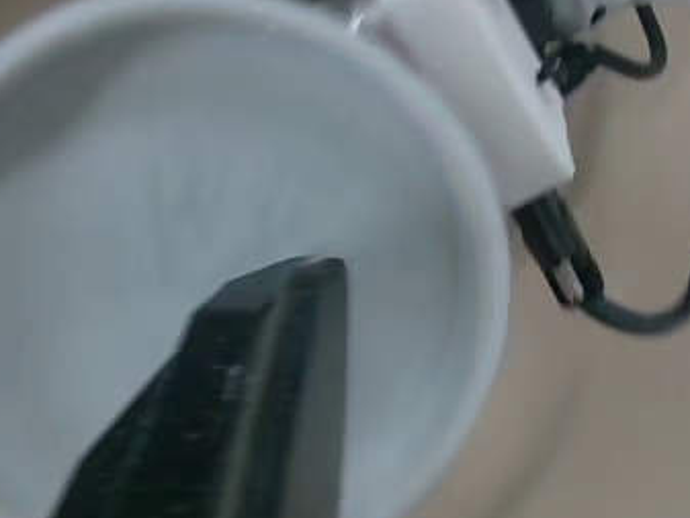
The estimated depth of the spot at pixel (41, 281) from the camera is 103 mm.
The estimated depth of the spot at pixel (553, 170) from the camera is 117 mm.
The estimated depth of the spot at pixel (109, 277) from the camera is 111 mm.
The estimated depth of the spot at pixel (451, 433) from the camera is 103 mm.
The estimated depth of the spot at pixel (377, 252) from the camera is 110 mm.
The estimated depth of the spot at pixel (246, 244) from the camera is 111 mm.
